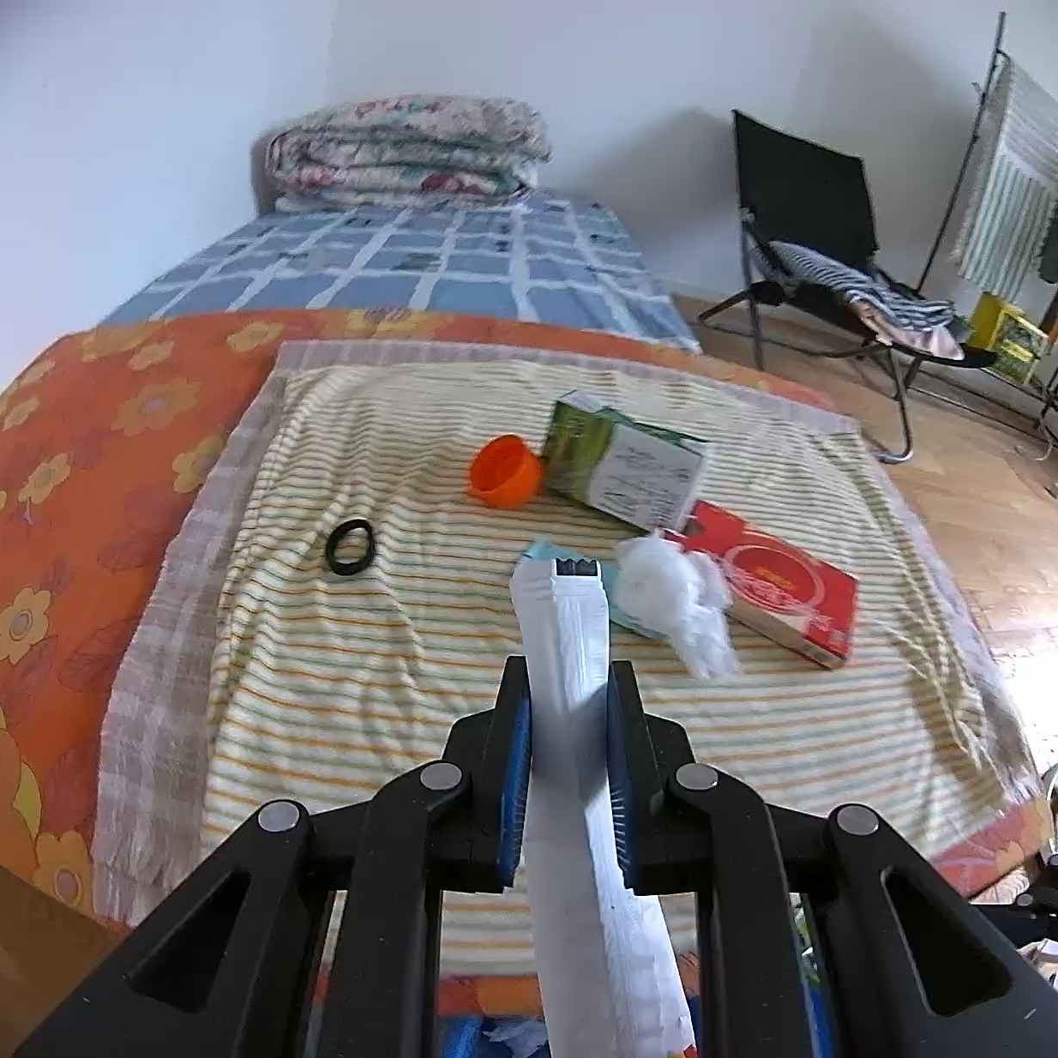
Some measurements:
1. What's the grasp width for the orange cap located at x=503, y=473? Tell me briefly.
45 mm
2. checking depth order, the striped cloth located at x=341, y=687 or the orange cap located at x=503, y=473 nearer the camera? Tell me briefly.
Going with the striped cloth.
3. Estimate the real-world distance between the orange cap located at x=503, y=473 and the striped cloth located at x=341, y=687. Tell me briefly.
Best guess: 162 mm.
